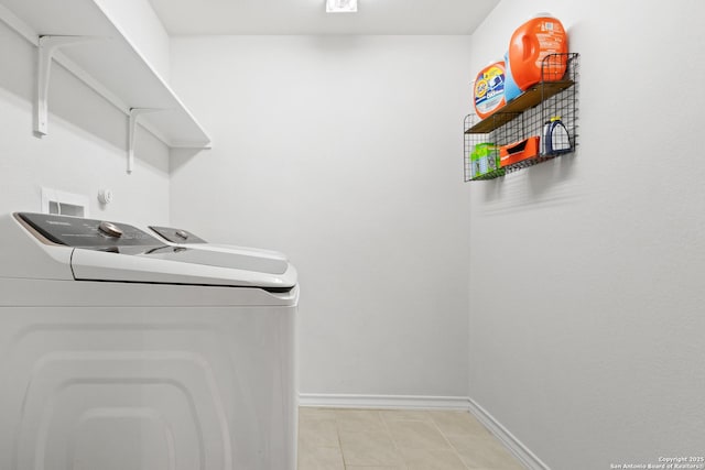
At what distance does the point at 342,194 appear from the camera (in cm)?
275

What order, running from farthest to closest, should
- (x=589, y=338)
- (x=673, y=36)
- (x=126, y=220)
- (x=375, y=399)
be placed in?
1. (x=375, y=399)
2. (x=126, y=220)
3. (x=589, y=338)
4. (x=673, y=36)

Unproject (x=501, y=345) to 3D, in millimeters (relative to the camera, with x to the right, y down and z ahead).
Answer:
(822, 607, 2301)

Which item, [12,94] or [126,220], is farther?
[126,220]

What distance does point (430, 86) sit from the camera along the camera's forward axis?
2.76 m

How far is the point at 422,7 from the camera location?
2.42 m

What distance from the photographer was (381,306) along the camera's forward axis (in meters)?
2.74

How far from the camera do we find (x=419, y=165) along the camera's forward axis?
2.76 metres

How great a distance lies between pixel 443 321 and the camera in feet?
9.02

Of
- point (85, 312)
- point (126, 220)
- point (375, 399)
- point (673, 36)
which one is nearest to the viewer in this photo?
point (85, 312)

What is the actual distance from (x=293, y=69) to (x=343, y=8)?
549 mm

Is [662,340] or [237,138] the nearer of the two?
[662,340]

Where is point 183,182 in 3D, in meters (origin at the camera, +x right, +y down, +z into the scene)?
(-1.10, -0.34, 2.72)

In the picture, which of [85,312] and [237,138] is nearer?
[85,312]

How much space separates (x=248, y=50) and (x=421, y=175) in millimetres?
1400

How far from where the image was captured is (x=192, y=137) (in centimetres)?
256

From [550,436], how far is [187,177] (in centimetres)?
247

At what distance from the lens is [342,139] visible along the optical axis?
2.74 meters

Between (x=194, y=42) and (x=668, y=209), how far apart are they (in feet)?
8.95

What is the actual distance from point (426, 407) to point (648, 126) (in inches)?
81.8

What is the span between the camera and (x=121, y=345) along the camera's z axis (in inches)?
34.6

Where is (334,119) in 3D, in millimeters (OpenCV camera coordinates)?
(-119, -759, 2742)

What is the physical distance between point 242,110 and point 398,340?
1.82 metres
